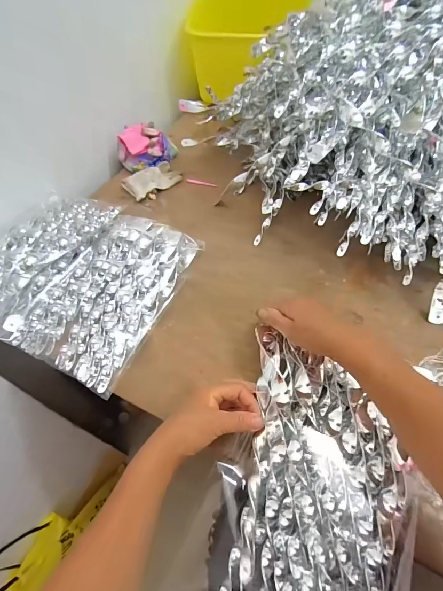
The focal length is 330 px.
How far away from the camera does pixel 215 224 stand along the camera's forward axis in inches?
25.84

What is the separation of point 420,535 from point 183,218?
608 mm

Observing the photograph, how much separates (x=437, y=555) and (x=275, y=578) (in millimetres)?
163

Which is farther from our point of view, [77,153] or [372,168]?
[77,153]

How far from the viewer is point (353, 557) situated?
30.3 cm

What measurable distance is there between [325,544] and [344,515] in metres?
0.032

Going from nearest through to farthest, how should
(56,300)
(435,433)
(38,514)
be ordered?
(435,433) → (56,300) → (38,514)

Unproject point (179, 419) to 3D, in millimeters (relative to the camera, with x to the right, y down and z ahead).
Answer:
(-46, 133, 350)

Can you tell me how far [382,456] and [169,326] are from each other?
325mm

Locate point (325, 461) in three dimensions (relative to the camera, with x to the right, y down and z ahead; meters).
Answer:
(0.112, 0.179, 0.351)

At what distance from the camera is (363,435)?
0.358 meters

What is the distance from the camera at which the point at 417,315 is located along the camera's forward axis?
48.8 centimetres

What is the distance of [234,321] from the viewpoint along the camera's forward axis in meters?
0.510

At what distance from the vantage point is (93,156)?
79.5 centimetres

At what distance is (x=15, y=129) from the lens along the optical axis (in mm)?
635

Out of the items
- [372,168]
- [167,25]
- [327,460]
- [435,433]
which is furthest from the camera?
[167,25]

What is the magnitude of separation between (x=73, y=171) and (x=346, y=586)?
0.858m

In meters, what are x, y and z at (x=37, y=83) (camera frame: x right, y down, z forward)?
(-0.371, -0.427, 0.657)

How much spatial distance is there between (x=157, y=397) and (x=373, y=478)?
0.896 feet

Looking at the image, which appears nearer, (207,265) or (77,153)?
(207,265)

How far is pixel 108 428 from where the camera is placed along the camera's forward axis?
46.56 inches

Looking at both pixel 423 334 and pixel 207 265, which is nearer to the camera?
pixel 423 334

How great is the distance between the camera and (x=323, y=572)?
0.300 metres
